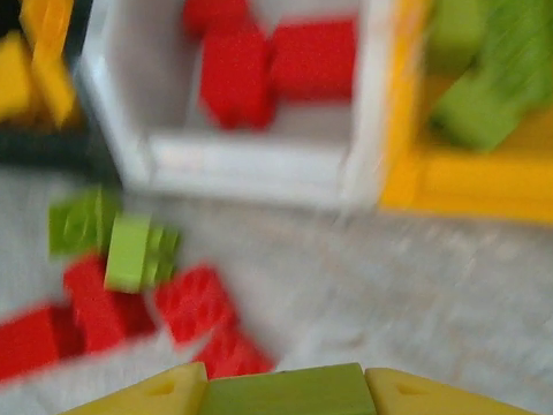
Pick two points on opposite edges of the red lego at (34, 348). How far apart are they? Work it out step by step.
Actual size ≈ 3.0 cm
Edges: (22, 313), (42, 369)
Apparent size = √((42 - 22)² + (369 - 313)²) = 59 px
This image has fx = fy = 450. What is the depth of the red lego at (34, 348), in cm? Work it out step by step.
Depth = focal length × actual size / apparent size = 450 × 3.0 / 59 = 22.9 cm
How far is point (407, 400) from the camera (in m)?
0.073
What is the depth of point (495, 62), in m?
0.207
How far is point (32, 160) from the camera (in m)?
0.232
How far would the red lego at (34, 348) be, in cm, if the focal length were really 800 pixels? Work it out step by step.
Depth = focal length × actual size / apparent size = 800 × 3.0 / 59 = 40.7 cm
